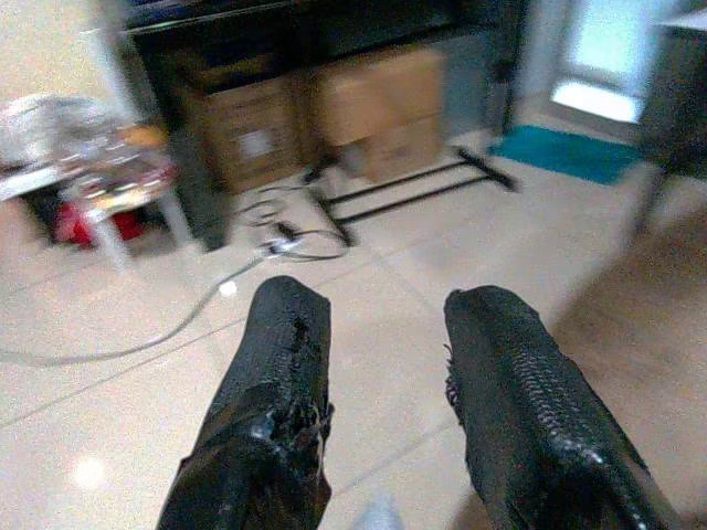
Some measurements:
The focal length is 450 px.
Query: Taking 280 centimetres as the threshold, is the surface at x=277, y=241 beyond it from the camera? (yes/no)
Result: no
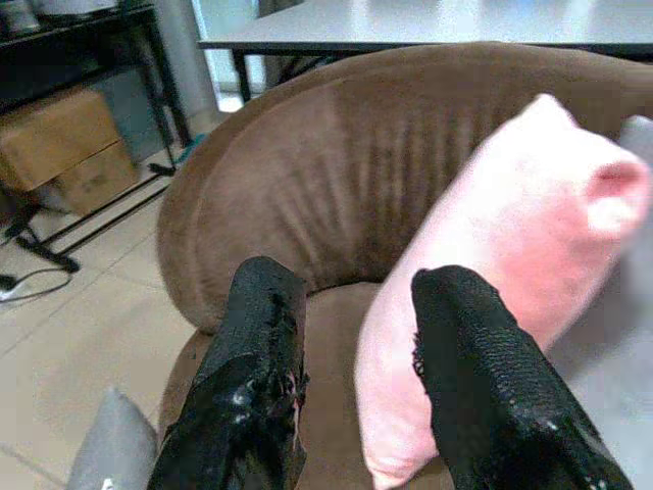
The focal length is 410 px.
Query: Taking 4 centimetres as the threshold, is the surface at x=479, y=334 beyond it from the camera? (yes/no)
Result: yes
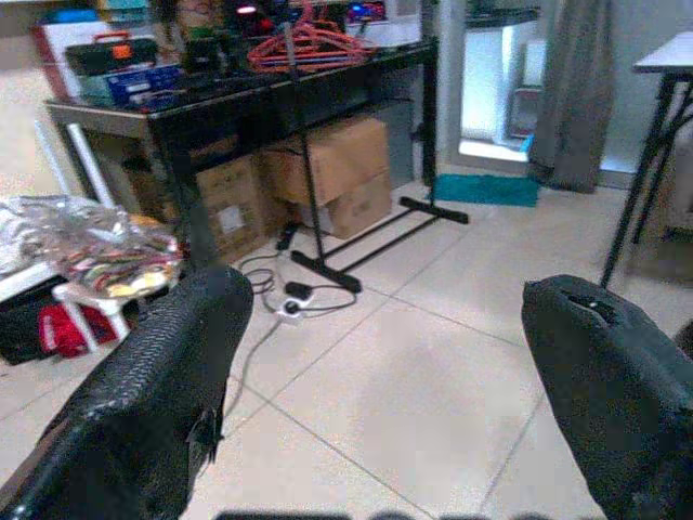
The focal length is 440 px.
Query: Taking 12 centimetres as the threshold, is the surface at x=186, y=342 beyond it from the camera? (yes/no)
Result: no
